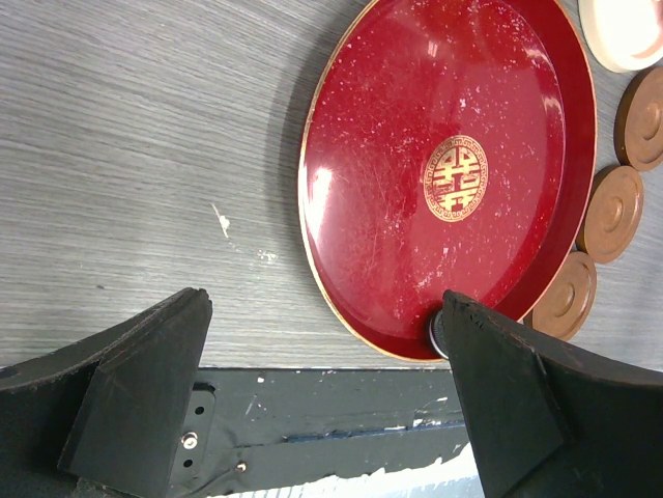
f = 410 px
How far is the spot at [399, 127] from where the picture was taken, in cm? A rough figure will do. 29
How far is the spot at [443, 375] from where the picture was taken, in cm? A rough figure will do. 39
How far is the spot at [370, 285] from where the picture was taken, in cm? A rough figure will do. 32
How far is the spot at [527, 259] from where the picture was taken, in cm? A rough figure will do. 40
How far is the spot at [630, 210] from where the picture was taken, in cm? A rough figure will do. 46
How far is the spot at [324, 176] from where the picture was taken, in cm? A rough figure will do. 28
